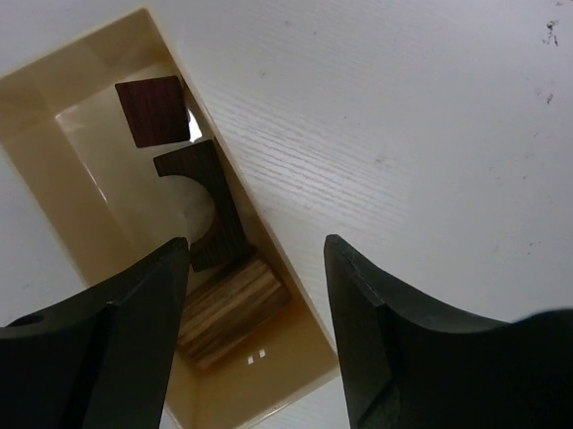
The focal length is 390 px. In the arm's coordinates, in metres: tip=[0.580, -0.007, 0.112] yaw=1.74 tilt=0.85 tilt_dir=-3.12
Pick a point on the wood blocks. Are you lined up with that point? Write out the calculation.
Wood blocks: at (222, 226)
Spot straight below the gripper: (244, 229)
Error right in the image ≈ -0.011 m
Error up in the image ≈ 0.002 m
Image right, in the arm's axes = (cos(yaw), sin(yaw)) = (cos(1.74), sin(1.74)) = (-0.168, 0.986)
Image up, in the arm's axes = (-sin(yaw), cos(yaw)) = (-0.986, -0.168)
Move = error right × image right + error up × image up = -0.011 × (-0.168, 0.986) + 0.002 × (-0.986, -0.168) = (0.000, -0.011) m
New position = tip + move = (0.580, -0.007) + (0.000, -0.011) = (0.580, -0.018) m
Distance to move = √(0.000² + (-0.011)²) = 0.011 m
Lined up (within 0.02 m)? 0.011 < 0.02, so yes
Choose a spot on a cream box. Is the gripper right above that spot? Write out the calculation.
Cream box: at (41, 103)
Spot straight below the gripper: (244, 229)
Error right in the image ≈ -0.101 m
Error up in the image ≈ 0.066 m
Image right, in the arm's axes = (cos(yaw), sin(yaw)) = (cos(1.74), sin(1.74)) = (-0.168, 0.986)
Image up, in the arm's axes = (-sin(yaw), cos(yaw)) = (-0.986, -0.168)
Move = error right × image right + error up × image up = -0.101 × (-0.168, 0.986) + 0.066 × (-0.986, -0.168) = (-0.048, -0.111) m
New position = tip + move = (0.580, -0.007) + (-0.048, -0.111) = (0.532, -0.118) m
Distance to move = √((-0.048)² + (-0.111)²) = 0.121 m
Lined up (within 0.02 m)? 0.121 ≥ 0.02, so no
